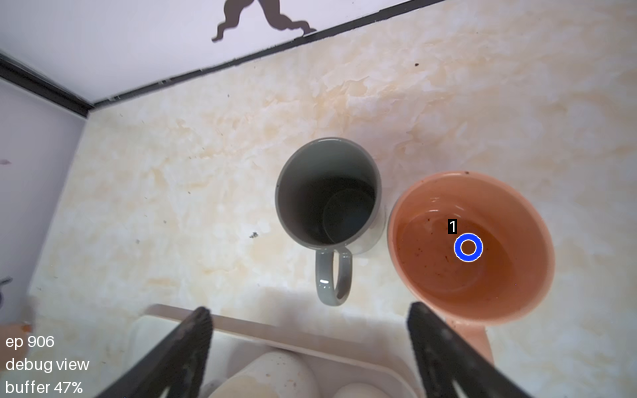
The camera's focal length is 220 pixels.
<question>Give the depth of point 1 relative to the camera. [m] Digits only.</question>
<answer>0.210</answer>
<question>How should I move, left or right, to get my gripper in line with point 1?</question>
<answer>right</answer>
